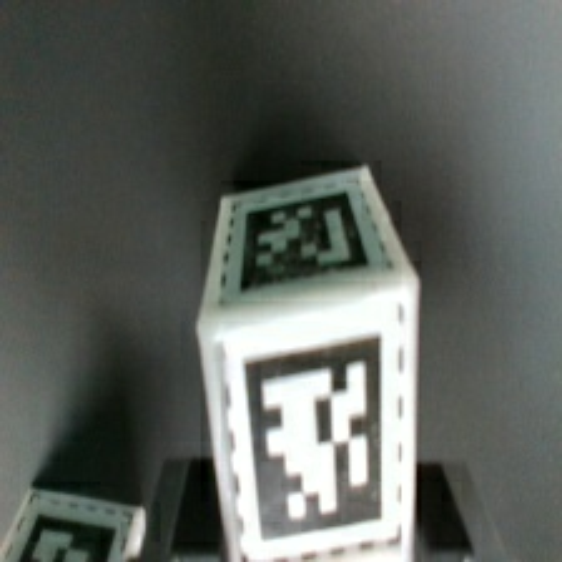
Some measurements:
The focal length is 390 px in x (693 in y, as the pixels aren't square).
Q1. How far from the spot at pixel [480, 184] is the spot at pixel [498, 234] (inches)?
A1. Around 0.3 in

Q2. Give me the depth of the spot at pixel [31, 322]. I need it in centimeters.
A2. Around 9.3 cm

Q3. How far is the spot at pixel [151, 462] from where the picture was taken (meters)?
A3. Around 0.102 m

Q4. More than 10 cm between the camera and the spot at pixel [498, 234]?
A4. No

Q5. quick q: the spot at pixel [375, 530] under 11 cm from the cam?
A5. Yes

